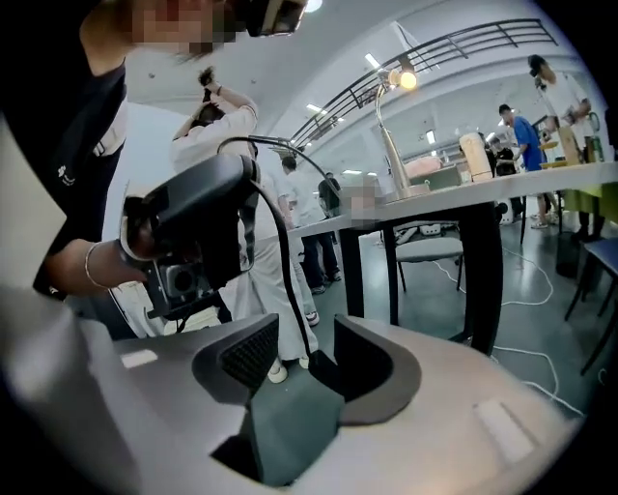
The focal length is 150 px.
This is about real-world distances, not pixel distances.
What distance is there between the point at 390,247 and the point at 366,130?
10.307 ft

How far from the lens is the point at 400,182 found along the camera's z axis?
36.7 cm

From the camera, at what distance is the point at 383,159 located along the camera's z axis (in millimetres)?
2498

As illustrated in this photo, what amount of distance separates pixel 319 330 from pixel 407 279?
3.052ft

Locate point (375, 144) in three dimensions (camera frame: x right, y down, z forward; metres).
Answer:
(1.423, -2.036, 2.501)

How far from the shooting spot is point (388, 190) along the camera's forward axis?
8.610ft

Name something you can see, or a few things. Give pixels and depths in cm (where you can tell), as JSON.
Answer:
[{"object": "lamp", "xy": [402, 79]}, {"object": "chair", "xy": [429, 250], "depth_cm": 65.8}, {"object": "dark table leg", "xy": [482, 280]}]

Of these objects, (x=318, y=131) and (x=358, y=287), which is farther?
(x=318, y=131)

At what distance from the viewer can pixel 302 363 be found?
68.9 centimetres

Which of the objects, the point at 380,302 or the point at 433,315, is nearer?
the point at 433,315

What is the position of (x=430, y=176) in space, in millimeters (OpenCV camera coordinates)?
(448, -243, 406)

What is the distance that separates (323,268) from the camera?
1711 mm

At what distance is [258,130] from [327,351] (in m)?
7.23

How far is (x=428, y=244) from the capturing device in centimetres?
75.3

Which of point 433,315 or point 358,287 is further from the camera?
point 433,315

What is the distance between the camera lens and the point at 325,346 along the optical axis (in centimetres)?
82.2

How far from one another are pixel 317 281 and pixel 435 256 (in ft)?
3.67

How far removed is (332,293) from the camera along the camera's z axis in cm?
145.4
